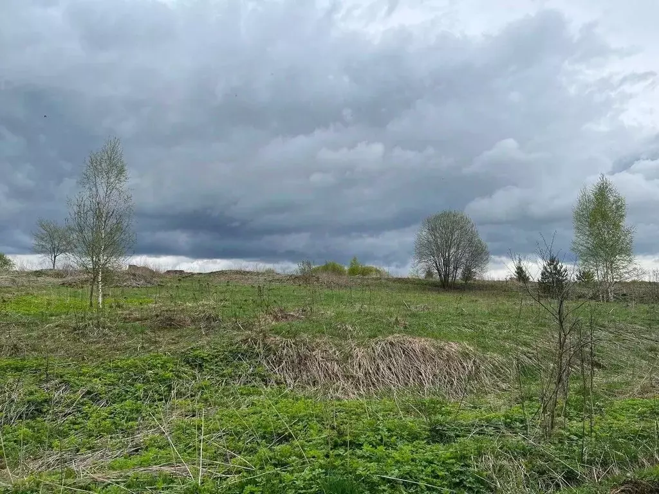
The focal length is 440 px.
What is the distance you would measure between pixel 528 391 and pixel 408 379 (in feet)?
7.18

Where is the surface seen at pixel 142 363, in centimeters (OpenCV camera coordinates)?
(-335, 210, 792)

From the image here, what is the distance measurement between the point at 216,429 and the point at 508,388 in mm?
5713

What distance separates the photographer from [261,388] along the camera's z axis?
7.56 m

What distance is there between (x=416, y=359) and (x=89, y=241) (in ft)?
42.5

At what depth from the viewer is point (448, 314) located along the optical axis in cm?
1434

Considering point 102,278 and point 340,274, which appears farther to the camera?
point 340,274

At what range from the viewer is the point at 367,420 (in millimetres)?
5199

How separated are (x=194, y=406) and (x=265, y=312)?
18.9 feet

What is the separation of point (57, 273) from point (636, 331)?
34.7 meters

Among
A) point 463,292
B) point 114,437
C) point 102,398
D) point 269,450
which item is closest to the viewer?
point 269,450

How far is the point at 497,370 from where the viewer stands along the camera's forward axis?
9312 millimetres

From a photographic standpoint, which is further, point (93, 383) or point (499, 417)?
point (93, 383)

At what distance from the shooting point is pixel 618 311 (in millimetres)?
18109

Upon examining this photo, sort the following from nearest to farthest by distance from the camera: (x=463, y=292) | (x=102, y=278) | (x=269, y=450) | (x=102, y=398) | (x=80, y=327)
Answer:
(x=269, y=450), (x=102, y=398), (x=80, y=327), (x=102, y=278), (x=463, y=292)

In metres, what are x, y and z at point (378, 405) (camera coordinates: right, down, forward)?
(0.69, 2.25, 6.25)

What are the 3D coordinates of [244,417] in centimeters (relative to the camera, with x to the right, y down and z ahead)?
(-110, 221, 572)

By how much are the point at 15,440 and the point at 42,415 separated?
0.91m

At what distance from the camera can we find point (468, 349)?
9648mm

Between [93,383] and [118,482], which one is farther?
[93,383]

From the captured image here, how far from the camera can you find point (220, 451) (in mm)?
4656

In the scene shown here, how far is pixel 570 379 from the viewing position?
8.16 meters

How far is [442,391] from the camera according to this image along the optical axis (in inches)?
327
